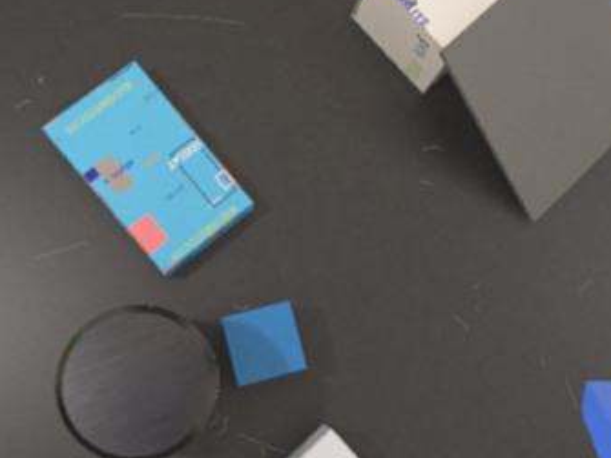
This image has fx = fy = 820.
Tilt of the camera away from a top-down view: 11°
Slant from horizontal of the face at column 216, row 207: 0°
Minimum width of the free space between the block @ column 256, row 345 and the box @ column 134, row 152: 4.1 centimeters
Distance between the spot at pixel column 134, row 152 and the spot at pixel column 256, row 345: 13.4 centimeters
